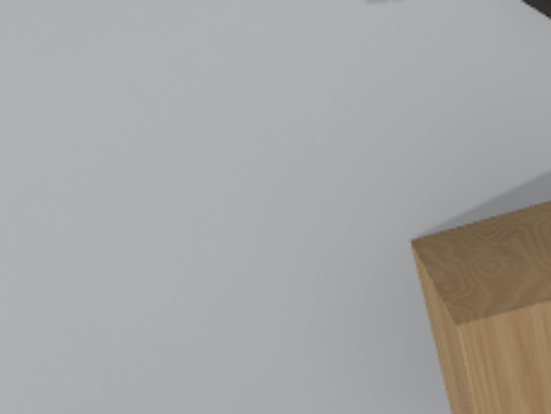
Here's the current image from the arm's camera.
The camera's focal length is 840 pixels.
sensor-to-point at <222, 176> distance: 7 inches
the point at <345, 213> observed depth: 7 inches
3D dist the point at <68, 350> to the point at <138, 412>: 1 inch
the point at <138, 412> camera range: 8 inches
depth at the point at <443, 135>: 7 inches
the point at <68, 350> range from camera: 8 inches
